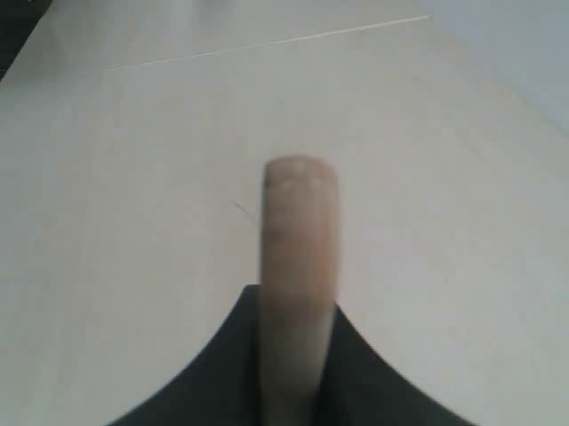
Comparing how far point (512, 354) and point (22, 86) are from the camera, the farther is point (22, 86).
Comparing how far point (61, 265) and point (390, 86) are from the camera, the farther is point (390, 86).
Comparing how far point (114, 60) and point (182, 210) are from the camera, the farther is point (114, 60).
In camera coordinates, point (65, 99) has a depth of 0.65m.
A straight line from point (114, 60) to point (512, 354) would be 0.69m long.
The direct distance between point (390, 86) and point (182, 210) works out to 0.32m.
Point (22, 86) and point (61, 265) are 0.42m apart.
